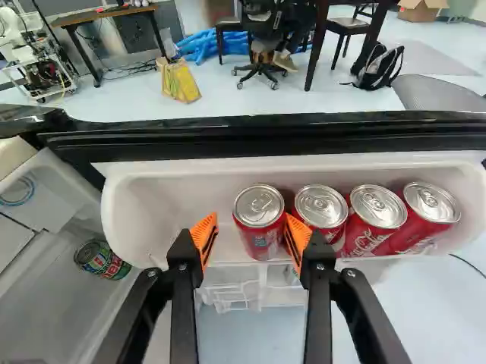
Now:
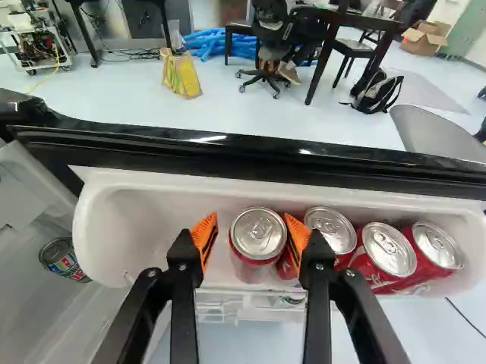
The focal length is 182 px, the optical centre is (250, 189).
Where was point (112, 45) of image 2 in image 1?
[110, 64]
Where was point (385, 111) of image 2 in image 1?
[389, 85]
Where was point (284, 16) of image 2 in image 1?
[272, 5]
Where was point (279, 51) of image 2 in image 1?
[271, 41]
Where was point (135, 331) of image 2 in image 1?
on the gripper
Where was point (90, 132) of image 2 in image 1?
[103, 130]
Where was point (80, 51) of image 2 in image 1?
[82, 74]
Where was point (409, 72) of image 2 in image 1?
[411, 41]
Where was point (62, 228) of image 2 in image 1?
[91, 231]
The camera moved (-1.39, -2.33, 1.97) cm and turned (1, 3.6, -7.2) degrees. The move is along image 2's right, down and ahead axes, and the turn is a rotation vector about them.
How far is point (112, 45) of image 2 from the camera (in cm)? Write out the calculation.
Same point in image 1: (110, 64)
Lens distortion: small
With the camera's turn undone = (110, 64) rotated by (-1, -3.6, 7.2) degrees = (111, 45)
Shift in x = 111 − 112 = -1 px, too small to triangulate
Depth by eye ≈ 240.3 cm
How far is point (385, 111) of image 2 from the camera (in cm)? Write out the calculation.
Same point in image 1: (389, 85)
Lens distortion: small
With the camera's turn undone = (389, 85) rotated by (-1, -3.6, 7.2) degrees = (381, 110)
Shift in x = 381 − 385 = -4 px, too small to triangulate
Depth by eye ≈ 203.4 cm
